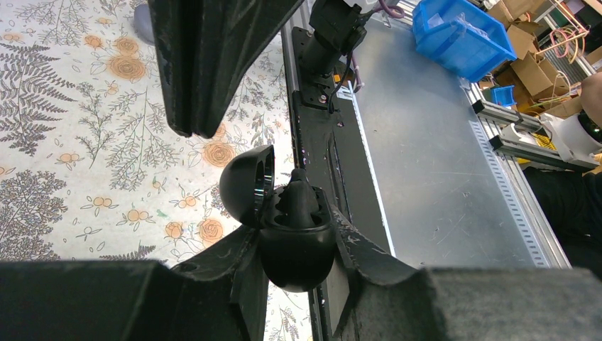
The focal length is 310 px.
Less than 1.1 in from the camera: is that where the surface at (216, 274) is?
no
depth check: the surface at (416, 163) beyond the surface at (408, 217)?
yes
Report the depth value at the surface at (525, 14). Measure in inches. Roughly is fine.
104
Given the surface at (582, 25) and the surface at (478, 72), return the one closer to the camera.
surface at (478, 72)
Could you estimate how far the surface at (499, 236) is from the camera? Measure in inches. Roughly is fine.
22
